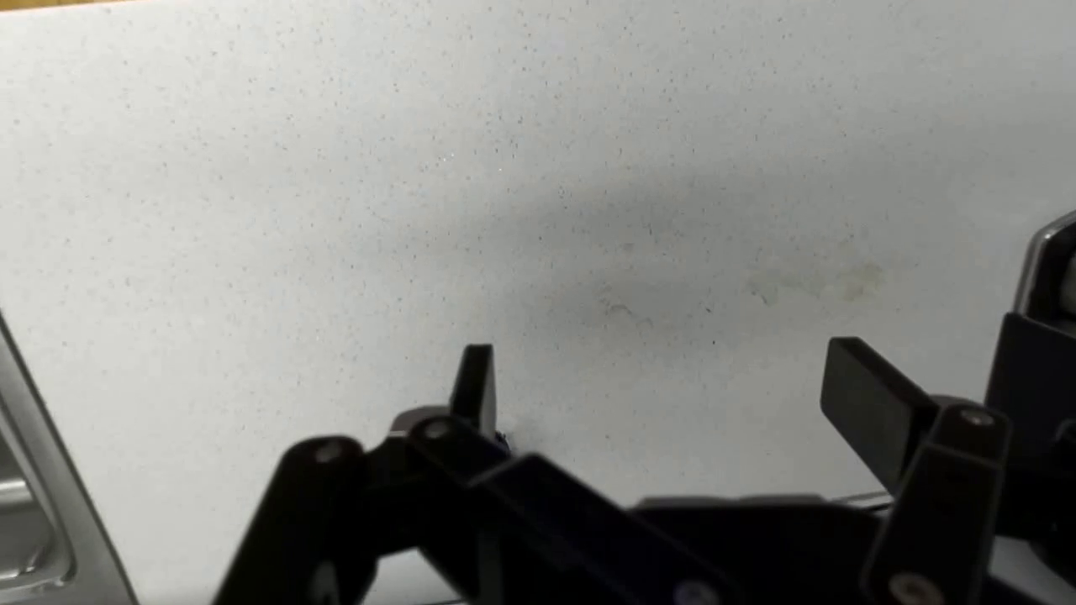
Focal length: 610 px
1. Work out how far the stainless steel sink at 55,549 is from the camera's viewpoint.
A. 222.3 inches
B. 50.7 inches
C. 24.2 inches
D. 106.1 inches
C.
